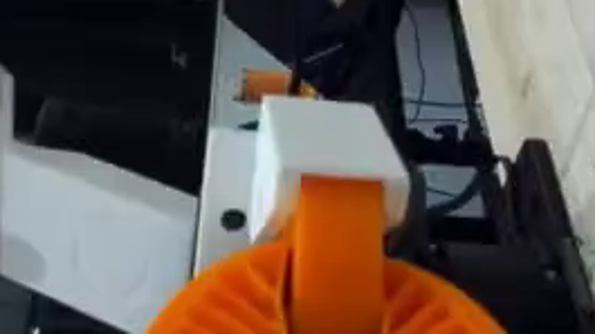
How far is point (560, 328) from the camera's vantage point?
365 mm

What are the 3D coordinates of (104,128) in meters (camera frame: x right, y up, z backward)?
(-0.074, 0.014, -0.317)

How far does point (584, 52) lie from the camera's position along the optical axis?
395 mm

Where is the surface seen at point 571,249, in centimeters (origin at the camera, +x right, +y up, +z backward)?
(12.8, -3.9, -37.8)

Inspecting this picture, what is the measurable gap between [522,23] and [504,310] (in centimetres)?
19.3

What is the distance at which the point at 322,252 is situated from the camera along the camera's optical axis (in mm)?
144

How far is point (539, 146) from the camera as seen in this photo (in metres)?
0.429

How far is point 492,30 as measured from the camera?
53.7 centimetres

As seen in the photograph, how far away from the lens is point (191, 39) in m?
2.621

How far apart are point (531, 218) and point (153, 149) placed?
0.203 meters

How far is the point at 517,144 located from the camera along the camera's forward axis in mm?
472

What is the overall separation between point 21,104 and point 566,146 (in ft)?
0.835

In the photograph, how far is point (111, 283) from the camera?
289 millimetres

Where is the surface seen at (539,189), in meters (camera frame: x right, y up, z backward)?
(0.121, -0.011, -0.409)

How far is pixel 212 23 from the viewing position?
2.668 meters
